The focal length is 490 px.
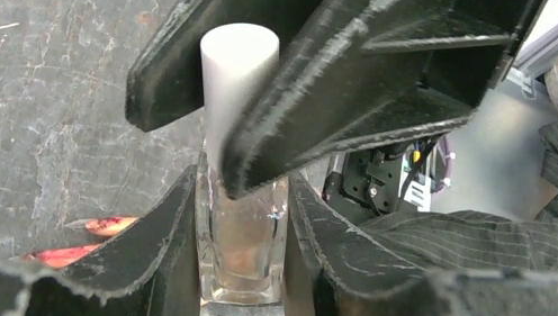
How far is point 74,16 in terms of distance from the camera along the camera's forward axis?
1.675 ft

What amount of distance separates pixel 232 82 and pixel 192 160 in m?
0.41

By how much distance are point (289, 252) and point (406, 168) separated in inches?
20.44

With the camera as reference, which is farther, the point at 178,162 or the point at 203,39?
the point at 178,162

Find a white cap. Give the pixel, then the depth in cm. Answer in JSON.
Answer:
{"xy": [237, 69], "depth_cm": 8.9}

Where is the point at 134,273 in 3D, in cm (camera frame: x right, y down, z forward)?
(-2.2, 1.7, 7.3)

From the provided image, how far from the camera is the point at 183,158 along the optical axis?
1.603ft

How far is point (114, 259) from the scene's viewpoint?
0.262 feet

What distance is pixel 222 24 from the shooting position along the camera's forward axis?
0.10m

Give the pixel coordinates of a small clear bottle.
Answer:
(242,238)

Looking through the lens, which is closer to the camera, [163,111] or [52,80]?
[163,111]

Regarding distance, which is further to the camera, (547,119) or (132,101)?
(547,119)

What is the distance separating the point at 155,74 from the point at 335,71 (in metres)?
0.03

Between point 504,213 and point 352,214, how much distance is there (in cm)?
23.3

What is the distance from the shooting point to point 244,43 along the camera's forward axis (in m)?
0.09

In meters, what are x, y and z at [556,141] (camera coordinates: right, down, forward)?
(0.394, -0.026, 0.714)

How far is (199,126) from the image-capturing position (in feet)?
1.68

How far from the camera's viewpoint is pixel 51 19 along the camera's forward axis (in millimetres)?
495

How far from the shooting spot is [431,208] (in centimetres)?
59.6
